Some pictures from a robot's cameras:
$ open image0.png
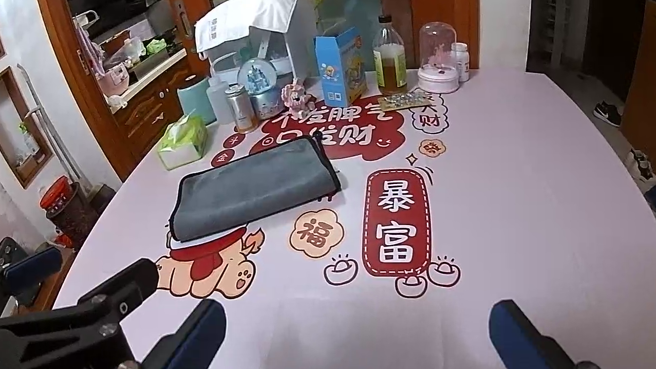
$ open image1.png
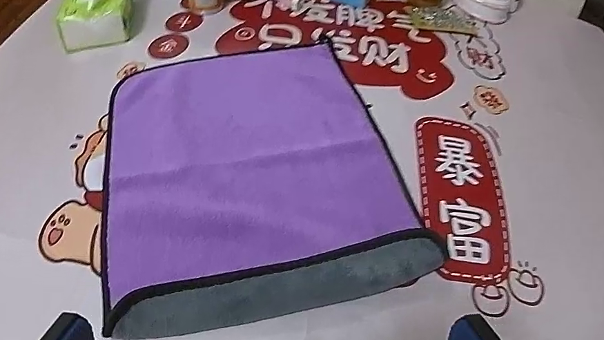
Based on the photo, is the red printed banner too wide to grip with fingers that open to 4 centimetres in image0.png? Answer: Yes.
